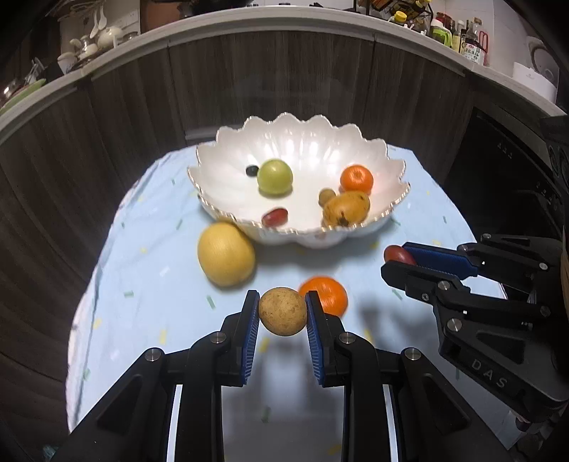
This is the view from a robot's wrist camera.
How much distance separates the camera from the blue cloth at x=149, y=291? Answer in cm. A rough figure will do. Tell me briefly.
The depth is 20 centimetres.
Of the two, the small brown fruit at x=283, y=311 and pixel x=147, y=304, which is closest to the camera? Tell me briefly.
The closer one is the small brown fruit at x=283, y=311.
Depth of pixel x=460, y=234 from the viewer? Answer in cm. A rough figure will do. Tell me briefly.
25 centimetres from the camera.
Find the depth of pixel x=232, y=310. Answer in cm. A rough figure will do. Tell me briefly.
Estimated at 20 centimetres.
